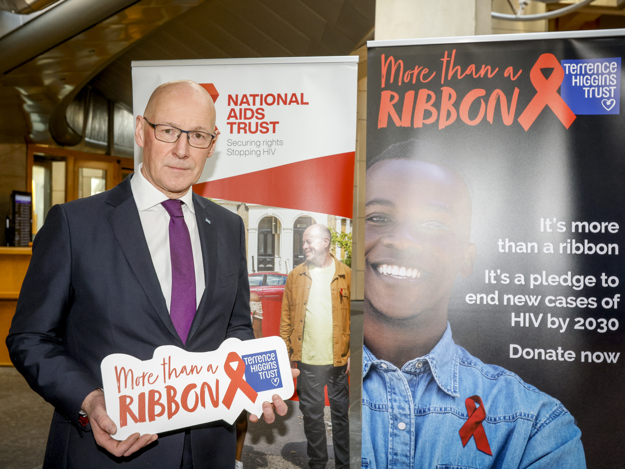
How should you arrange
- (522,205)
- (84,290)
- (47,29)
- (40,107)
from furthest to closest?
(40,107) → (47,29) → (522,205) → (84,290)

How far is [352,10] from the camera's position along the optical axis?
18.7ft

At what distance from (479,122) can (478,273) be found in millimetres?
667

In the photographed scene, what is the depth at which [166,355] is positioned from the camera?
1326 mm

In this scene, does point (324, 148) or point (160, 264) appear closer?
point (160, 264)

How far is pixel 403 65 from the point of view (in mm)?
2201

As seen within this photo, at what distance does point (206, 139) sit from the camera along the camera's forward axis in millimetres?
1542

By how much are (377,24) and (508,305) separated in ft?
5.74

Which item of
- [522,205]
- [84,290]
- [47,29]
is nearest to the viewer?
[84,290]

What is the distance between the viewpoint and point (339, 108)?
235cm

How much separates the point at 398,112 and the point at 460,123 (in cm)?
28

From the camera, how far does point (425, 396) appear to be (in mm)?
2145

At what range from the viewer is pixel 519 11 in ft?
13.9

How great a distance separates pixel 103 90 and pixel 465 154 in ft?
27.6

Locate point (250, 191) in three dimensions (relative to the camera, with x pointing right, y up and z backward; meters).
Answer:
(-0.31, 0.21, -2.43)

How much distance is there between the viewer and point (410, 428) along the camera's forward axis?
2154mm

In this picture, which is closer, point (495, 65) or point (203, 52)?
point (495, 65)

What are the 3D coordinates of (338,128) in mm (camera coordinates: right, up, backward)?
(125, 513, -2356)

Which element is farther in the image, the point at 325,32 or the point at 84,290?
the point at 325,32

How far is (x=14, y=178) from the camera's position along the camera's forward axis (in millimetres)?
7346

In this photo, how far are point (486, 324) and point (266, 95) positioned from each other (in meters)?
1.50

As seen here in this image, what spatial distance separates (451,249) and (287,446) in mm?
1332

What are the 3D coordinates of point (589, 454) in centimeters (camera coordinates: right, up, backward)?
(115, -91, -200)
